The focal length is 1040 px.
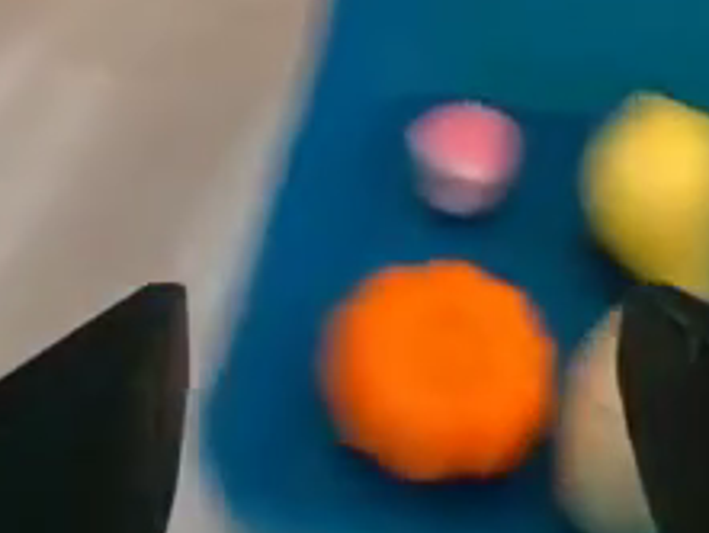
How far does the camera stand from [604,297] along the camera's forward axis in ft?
0.959

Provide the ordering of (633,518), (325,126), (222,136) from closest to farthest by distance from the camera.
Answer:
1. (633,518)
2. (325,126)
3. (222,136)

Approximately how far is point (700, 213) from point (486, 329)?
0.070 m

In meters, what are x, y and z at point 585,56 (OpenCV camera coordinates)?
(0.070, -0.065, 0.318)

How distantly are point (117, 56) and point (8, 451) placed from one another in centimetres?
29.5

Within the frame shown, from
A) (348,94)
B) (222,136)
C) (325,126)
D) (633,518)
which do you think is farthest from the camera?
(222,136)

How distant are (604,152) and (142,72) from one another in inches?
6.04

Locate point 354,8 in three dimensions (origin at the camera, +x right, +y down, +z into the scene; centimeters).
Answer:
(0.0, -7.2, 28.6)

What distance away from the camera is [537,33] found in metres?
0.315

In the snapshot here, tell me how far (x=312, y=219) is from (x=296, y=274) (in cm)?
1.8

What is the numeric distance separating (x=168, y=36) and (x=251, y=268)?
157 mm

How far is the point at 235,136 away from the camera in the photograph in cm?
32.6

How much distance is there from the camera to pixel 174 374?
0.092 m

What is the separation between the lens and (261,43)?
351 mm

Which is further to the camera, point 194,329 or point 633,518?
point 194,329

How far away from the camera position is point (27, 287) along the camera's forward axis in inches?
11.34

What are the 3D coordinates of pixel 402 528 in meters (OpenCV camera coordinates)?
(0.010, 0.060, 0.252)

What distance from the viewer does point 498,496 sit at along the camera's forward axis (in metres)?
0.257

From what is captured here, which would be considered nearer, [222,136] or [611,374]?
[611,374]

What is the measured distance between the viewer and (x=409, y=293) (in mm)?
243

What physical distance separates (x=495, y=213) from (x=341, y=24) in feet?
0.245

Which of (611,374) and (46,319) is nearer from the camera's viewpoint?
(611,374)

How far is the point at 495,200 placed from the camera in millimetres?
303
